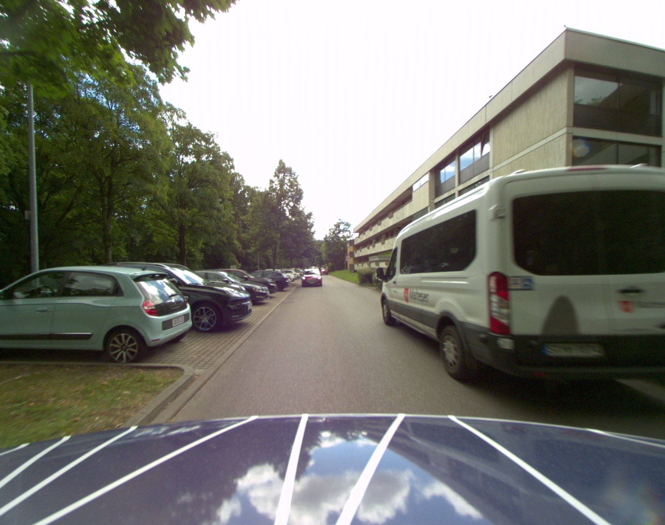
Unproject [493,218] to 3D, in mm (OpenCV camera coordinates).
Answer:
(1576, -428, 3037)

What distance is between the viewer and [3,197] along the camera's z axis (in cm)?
1085

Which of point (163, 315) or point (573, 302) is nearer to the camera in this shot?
point (573, 302)

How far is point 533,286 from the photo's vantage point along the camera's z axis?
2469 millimetres

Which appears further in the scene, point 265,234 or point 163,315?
point 265,234

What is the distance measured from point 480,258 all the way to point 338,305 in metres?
10.3

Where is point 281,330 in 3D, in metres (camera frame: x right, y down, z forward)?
(-1.47, 1.88, 7.73)

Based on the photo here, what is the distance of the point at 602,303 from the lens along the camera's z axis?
2.21m

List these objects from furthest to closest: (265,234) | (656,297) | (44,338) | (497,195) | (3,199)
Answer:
(265,234), (3,199), (44,338), (497,195), (656,297)

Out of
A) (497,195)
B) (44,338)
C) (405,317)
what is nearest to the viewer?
(497,195)

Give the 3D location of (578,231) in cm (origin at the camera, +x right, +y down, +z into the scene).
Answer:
(174, -21, 224)

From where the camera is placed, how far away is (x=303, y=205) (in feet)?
90.6

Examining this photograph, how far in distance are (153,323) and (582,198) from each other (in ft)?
17.4

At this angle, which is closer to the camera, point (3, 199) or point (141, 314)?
point (141, 314)

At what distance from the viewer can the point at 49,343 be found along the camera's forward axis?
390cm

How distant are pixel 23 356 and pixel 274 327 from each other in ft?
17.2

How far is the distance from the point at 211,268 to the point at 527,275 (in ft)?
166

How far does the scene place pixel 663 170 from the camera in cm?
234

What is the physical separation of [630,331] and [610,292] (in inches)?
11.1

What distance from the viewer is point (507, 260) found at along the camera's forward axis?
2660mm

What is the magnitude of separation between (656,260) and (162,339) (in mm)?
5719

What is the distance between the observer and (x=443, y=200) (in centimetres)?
2188

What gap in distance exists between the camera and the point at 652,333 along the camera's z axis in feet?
7.21
